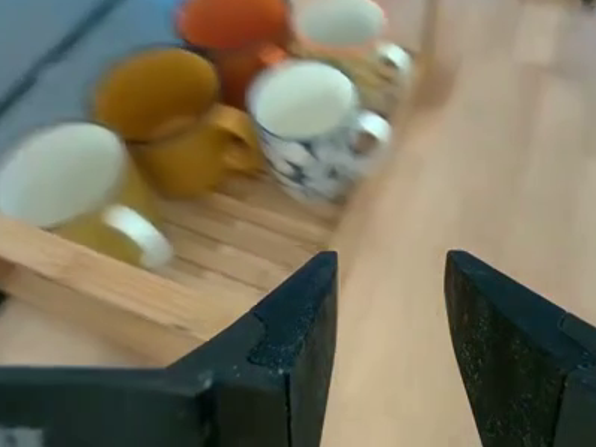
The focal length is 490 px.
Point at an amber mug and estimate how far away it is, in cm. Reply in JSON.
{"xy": [188, 136], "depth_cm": 38.9}
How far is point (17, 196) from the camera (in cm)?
32.6
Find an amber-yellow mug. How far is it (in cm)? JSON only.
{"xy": [66, 186], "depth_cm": 33.0}
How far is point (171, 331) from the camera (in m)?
0.228
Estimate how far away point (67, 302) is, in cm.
39.2
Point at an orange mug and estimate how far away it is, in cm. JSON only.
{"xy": [232, 17], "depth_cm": 49.1}
